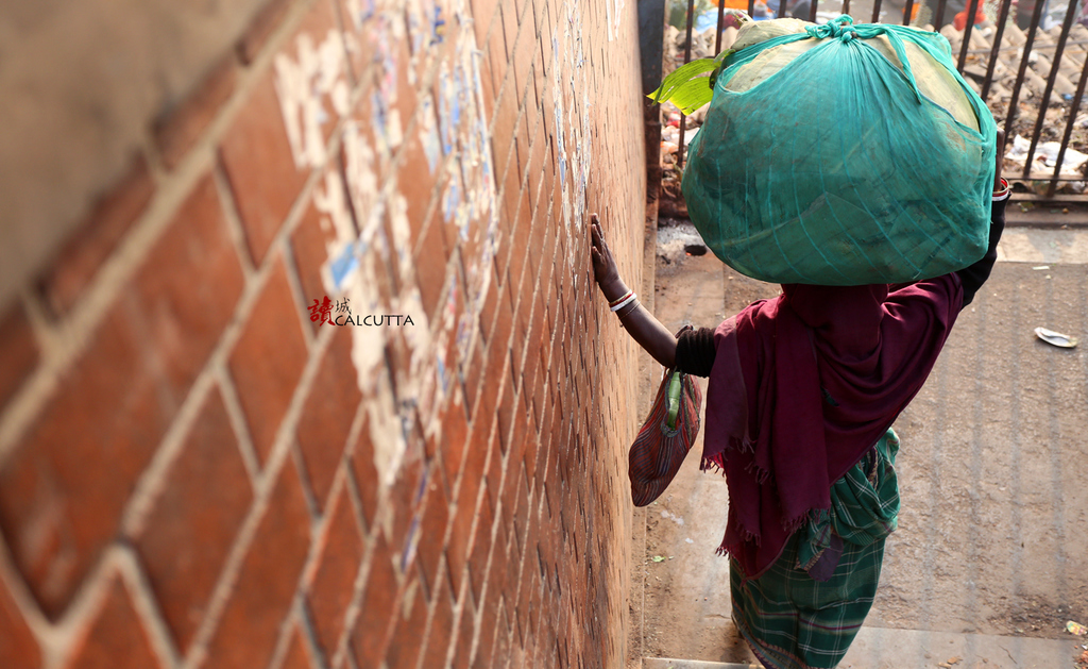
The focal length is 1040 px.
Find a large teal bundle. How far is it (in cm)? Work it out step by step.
Pixel: (843, 156)
Endpoints: (692, 143), (992, 171)
Size in the image = √((992 − 692)² + (171 − 143)²) = 301 px
Actual size ≈ 59.6 cm
Depth = focal length × actual size / size in the image = 1040 × 59.6 / 301 = 205.9 cm
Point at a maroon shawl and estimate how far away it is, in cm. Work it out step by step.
Pixel: (812, 398)
Endpoints: (718, 550), (951, 273)
Size in the image = √((951 − 718)² + (550 − 273)²) = 362 px
Actual size ≈ 85.8 cm
Depth = focal length × actual size / size in the image = 1040 × 85.8 / 362 = 246.5 cm
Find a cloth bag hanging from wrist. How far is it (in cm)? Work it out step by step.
Pixel: (664, 436)
Endpoints: (640, 505), (690, 327)
Size in the image = √((690 − 640)² + (505 − 327)²) = 185 px
Actual size ≈ 46.0 cm
Depth = focal length × actual size / size in the image = 1040 × 46.0 / 185 = 258.6 cm
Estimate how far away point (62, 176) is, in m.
0.88
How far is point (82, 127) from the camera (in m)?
0.89
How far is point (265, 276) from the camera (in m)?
1.03
